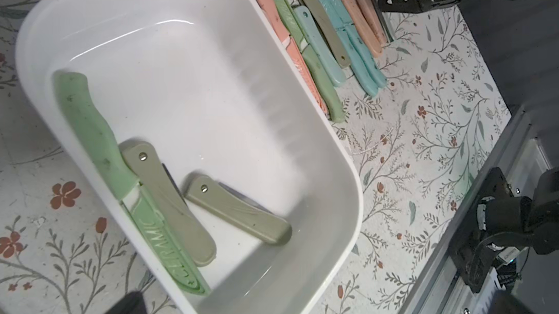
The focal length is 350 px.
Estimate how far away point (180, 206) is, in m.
0.26
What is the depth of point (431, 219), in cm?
44.9
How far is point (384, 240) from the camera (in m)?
0.39
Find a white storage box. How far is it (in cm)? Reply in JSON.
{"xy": [197, 54], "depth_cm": 30.9}
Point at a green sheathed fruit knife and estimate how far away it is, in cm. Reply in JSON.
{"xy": [101, 145], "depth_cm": 24.1}
